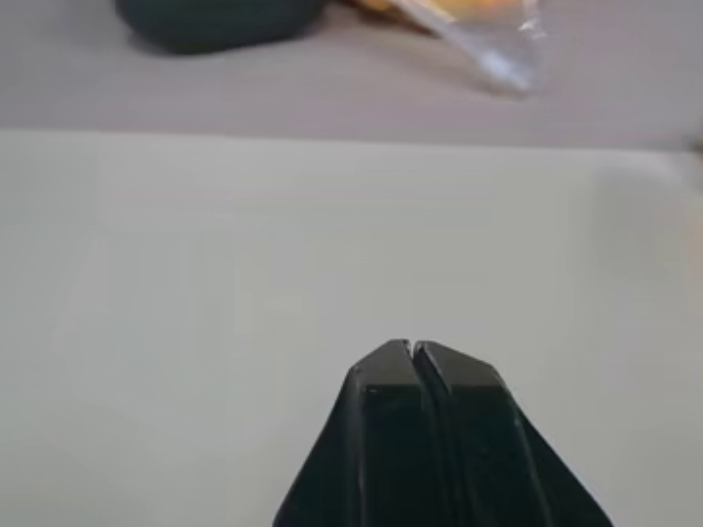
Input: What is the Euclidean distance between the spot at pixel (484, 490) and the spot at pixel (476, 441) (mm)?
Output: 6mm
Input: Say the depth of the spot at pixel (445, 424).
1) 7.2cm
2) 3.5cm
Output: 1
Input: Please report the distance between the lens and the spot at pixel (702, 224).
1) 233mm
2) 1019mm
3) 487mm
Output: 1
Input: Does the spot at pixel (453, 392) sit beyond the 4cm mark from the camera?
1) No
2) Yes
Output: 2
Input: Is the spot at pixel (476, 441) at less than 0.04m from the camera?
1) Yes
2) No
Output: 2
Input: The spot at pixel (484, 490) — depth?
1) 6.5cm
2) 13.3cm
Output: 1
